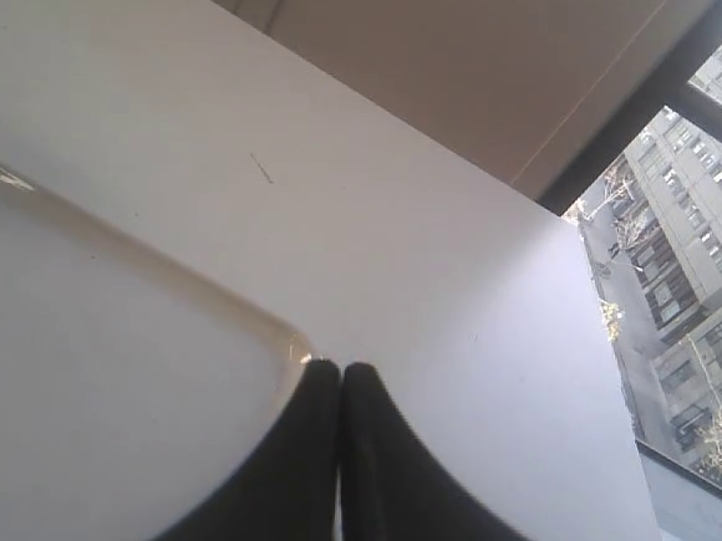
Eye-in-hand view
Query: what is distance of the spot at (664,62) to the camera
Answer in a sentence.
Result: As far as I can tell, the spot at (664,62) is 81.4 centimetres from the camera.
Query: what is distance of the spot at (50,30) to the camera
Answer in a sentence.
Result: As far as I can tell, the spot at (50,30) is 49.1 centimetres from the camera.
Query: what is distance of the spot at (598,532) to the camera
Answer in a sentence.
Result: As far as I can tell, the spot at (598,532) is 36.2 centimetres from the camera.
